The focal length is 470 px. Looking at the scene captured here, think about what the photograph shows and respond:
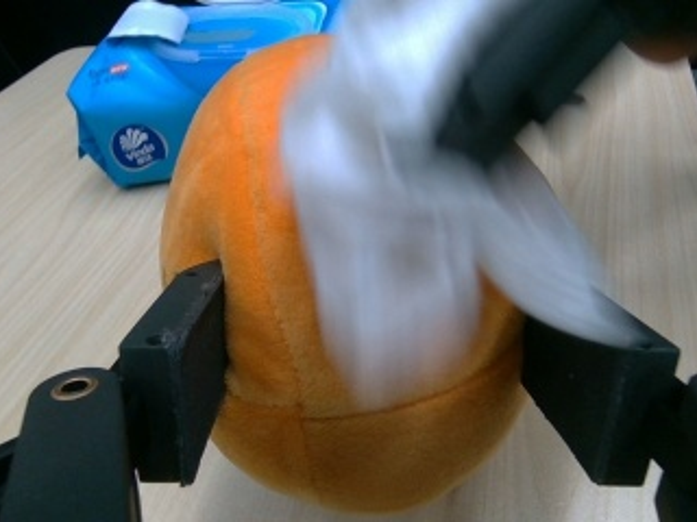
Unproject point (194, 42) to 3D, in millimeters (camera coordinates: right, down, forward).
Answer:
(-92, -132, 280)

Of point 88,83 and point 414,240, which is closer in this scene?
point 414,240

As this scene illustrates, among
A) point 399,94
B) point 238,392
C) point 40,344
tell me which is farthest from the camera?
point 40,344

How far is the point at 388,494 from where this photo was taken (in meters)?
0.087

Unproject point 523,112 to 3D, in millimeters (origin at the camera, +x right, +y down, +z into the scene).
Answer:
(25, -21, 69)

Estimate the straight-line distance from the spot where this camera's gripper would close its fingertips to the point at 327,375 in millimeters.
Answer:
37

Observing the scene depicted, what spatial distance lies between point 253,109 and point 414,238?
0.129 ft

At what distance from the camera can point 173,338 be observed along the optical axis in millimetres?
66

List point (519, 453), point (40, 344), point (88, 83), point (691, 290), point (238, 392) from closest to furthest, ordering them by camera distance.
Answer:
point (238, 392) → point (519, 453) → point (691, 290) → point (40, 344) → point (88, 83)

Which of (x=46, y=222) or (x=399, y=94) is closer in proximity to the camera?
(x=399, y=94)

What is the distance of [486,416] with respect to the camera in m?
0.088

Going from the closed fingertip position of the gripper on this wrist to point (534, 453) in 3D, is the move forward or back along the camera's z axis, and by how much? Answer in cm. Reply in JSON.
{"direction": "forward", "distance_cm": 4.7}

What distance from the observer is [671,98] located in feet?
0.932

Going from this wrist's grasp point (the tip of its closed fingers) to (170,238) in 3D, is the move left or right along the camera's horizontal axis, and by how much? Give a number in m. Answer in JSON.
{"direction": "left", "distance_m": 0.042}

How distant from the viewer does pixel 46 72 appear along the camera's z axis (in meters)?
0.484

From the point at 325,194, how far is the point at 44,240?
0.277 metres

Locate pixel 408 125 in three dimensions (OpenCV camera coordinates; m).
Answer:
(0.008, -0.019, 0.066)

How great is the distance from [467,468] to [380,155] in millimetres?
63

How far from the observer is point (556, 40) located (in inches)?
2.51

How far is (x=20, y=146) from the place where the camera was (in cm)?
37.7

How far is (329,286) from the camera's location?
7.4cm

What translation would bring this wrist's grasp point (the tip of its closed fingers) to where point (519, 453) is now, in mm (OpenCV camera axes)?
(53, 58, 48)

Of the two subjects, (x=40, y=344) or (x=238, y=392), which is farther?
(x=40, y=344)

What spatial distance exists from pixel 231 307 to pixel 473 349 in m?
0.043

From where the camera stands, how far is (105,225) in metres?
0.286

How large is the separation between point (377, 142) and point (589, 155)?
233 millimetres

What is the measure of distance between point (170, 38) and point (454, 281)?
275 mm
